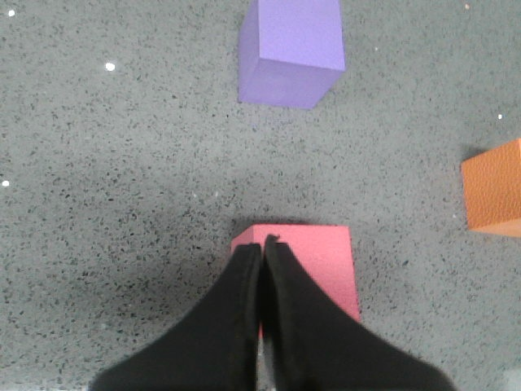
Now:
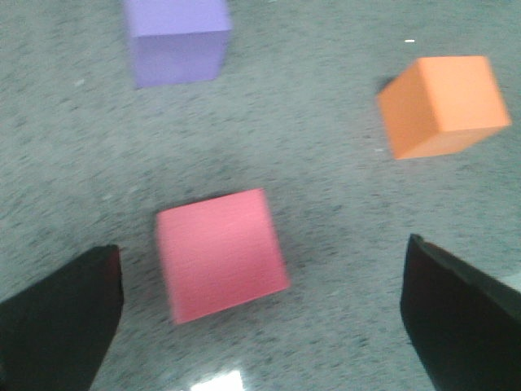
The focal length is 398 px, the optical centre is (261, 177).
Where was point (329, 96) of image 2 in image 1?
[414, 151]
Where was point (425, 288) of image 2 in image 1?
on the gripper
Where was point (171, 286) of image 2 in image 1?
hidden
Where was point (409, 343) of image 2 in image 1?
out of view
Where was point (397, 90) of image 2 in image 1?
[486, 161]
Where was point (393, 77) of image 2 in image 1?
[481, 149]
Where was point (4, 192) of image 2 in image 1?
[102, 168]
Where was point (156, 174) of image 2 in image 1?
[240, 186]
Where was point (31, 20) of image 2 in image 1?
[160, 18]
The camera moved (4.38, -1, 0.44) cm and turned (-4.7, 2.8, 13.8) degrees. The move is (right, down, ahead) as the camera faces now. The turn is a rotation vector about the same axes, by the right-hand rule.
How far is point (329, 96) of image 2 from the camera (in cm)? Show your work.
Same point in image 1: (414, 151)
Lens distortion: small
Without the rotation = (414, 151) rotated by (4.7, -2.8, -13.8) degrees = (380, 86)
Parallax in x = 380 - 329 = 51 px
Pixels from centre = 380 - 261 = 119 px
Depth = (focal length · move right - pixels from centre · move ahead) / parallax = (398 · 4.38 - 119 · 0.44) / 51 = (1743.24 - 52.36) / 51 = 1690.88 / 51 = 33.2 cm
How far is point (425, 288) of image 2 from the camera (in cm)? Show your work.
Same point in image 1: it moves with the camera, so can't triangulate
Depth ≈ 8.8 cm
